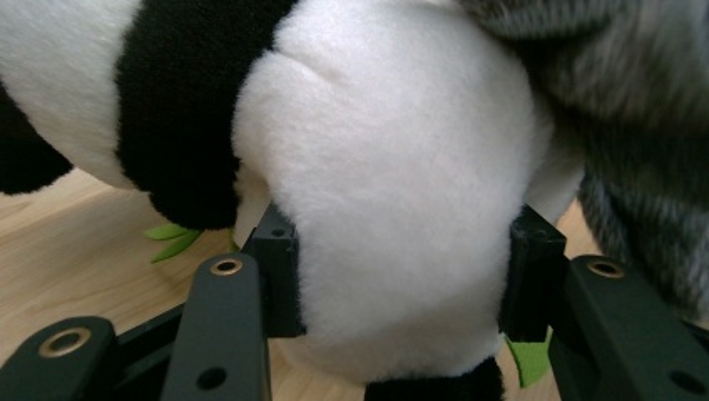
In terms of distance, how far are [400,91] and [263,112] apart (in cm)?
3.5

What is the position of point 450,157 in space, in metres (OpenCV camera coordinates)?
(0.022, -0.010, 0.085)

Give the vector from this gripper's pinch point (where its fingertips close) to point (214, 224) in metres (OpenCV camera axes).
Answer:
(-0.057, 0.001, 0.008)

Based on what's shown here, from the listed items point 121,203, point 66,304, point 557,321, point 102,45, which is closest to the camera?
point 557,321

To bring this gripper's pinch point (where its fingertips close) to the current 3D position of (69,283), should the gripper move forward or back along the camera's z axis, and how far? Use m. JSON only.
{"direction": "forward", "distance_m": 0.055}

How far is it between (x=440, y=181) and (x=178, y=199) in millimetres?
88

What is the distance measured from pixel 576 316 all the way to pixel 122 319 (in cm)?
18.1

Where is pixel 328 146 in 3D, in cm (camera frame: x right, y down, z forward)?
(-0.6, -1.2, 7.9)

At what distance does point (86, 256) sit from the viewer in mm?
179

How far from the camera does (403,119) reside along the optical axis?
0.274ft

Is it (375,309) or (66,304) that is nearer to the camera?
(375,309)

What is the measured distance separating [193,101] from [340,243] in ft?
0.194

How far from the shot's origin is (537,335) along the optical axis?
0.079 metres

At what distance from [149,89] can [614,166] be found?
0.423 feet

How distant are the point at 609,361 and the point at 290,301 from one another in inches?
2.22

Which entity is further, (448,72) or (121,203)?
(121,203)

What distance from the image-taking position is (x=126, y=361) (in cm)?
6.3

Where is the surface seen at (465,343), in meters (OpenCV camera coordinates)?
(0.026, 0.033, 0.083)

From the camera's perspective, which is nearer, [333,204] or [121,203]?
[333,204]

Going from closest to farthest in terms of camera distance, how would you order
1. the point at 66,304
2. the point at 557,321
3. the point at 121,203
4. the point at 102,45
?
the point at 557,321
the point at 102,45
the point at 66,304
the point at 121,203

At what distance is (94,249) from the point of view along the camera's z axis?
0.182 m

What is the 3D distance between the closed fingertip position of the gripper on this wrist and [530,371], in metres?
0.164

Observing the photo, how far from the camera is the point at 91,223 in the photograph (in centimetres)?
19.0

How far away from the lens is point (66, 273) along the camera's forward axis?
171mm

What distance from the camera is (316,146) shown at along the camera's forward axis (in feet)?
0.259

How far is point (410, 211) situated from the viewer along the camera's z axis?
0.244 ft

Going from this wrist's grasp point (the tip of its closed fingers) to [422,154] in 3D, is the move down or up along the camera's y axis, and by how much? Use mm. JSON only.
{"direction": "up", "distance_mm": 18}
